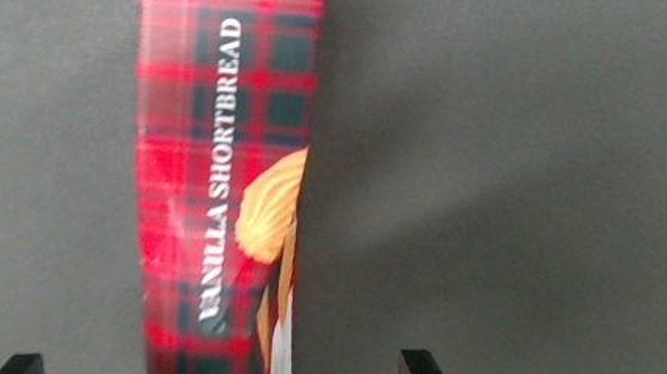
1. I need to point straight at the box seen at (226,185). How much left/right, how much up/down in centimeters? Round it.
0 to the right and 5 up
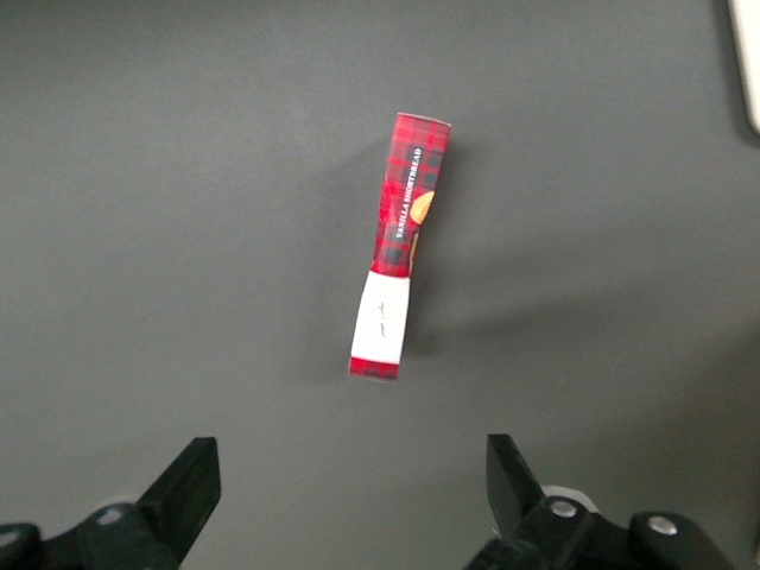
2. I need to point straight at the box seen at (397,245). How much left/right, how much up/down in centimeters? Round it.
2 to the right and 6 up
